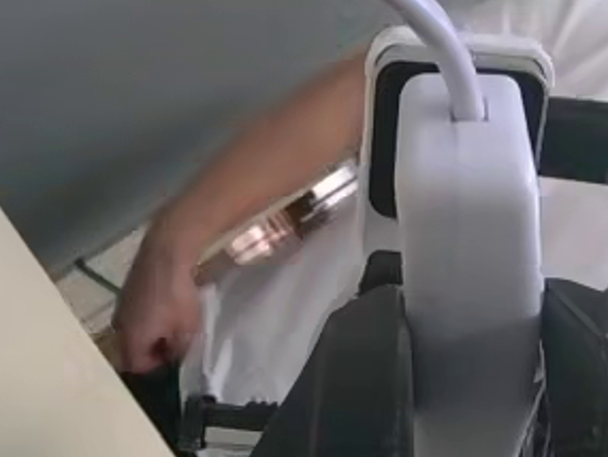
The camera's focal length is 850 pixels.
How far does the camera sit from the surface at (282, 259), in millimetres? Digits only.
788
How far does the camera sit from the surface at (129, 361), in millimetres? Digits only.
785
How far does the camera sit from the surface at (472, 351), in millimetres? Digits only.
93
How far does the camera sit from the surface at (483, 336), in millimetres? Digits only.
92
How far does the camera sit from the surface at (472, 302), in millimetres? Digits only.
90
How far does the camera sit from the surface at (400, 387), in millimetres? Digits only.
73
